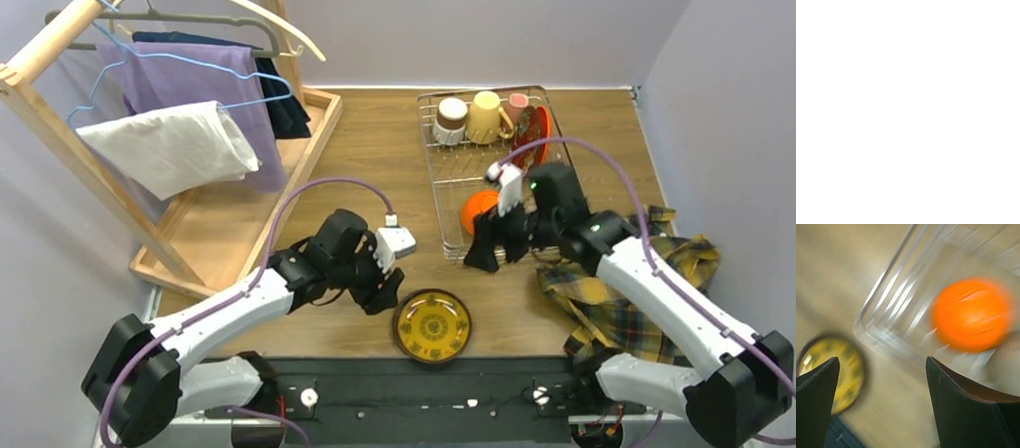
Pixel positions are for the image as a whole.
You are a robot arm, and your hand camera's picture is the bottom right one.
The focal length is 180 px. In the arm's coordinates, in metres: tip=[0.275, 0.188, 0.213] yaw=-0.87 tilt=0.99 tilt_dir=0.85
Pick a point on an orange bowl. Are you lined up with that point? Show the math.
Orange bowl: at (972, 315)
Spot straight below the gripper: (909, 358)
Gap right in the picture: about 0.094 m
Gap up in the picture: about 0.057 m
Picture right, in the arm's axes = (cos(yaw), sin(yaw)) = (cos(-0.87), sin(-0.87)) = (0.645, -0.764)
Picture up, in the arm's axes = (-sin(yaw), cos(yaw)) = (0.764, 0.645)
Move = gap right * picture right + gap up * picture up = 0.094 * (0.645, -0.764) + 0.057 * (0.764, 0.645) = (0.104, -0.035) m
New position = tip + move = (0.275, 0.188) + (0.104, -0.035) = (0.379, 0.153) m
Length of the move = sqrt(0.104^2 + (-0.035)^2) = 0.110 m
Lined up (within 0.02 m)? 0.110 >= 0.02, so no
